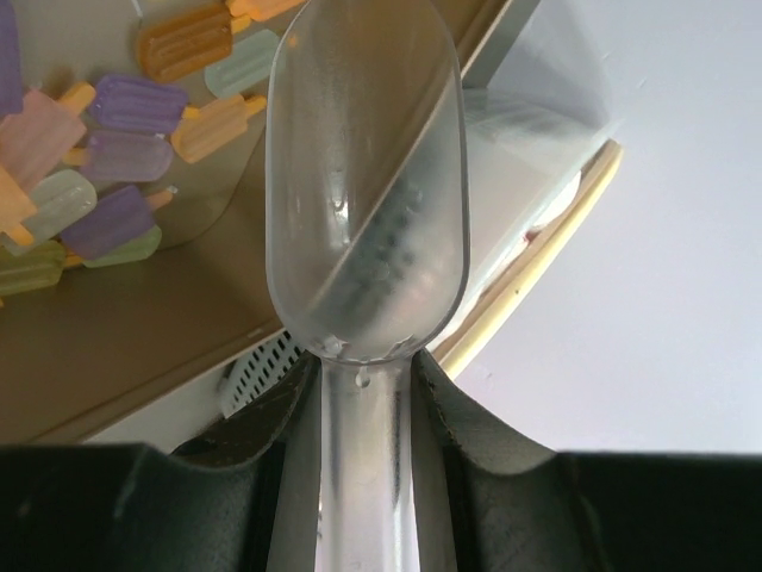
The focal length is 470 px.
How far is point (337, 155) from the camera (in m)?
0.13
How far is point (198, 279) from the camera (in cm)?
17.8
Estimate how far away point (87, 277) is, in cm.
15.8
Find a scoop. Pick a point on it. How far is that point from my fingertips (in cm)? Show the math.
Where the fingertips would meet: pixel (369, 353), depth ≈ 14.9 cm
Scoop: pixel (366, 178), depth ≈ 12.8 cm
Ahead = object depth - fingertip depth = 12.8 - 14.9 = -2.1 cm
Right of the fingertips ≈ 0.0 cm
Down from the fingertips ≈ -5.1 cm
Total distance = √(ahead² + right² + down²) = √((-2.1)² + 0.0² + (-5.1)²) = 5.5 cm
